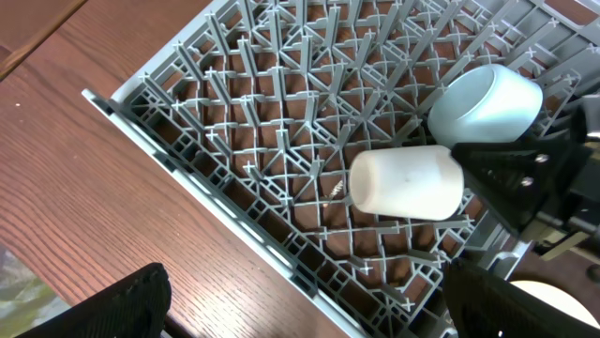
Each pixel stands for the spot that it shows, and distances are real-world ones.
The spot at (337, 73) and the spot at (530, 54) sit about 11 inches from each other.
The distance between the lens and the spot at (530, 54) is 17 inches.
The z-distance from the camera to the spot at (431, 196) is 11 inches.
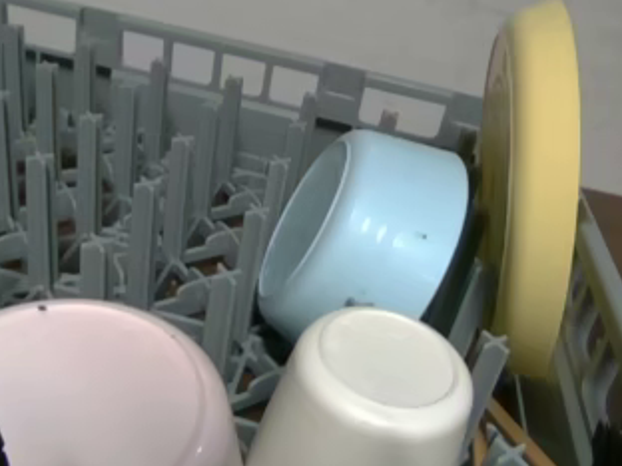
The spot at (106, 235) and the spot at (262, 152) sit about 6 inches from each other.
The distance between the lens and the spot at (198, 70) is 20 inches.
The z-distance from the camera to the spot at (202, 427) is 7 inches.
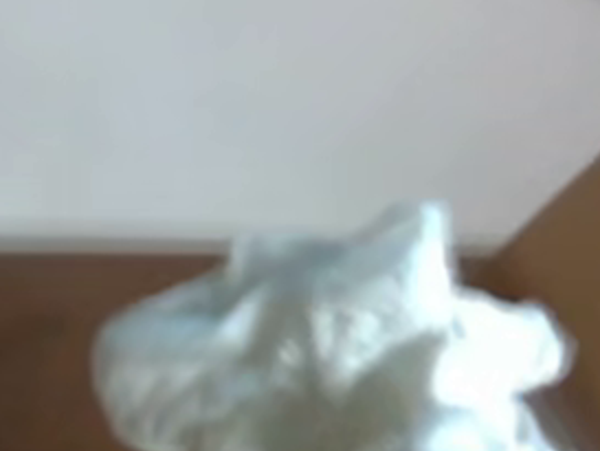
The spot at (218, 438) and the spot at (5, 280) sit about 20 inches from each other.
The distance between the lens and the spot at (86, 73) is 18 inches.
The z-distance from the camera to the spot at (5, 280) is 22 inches.
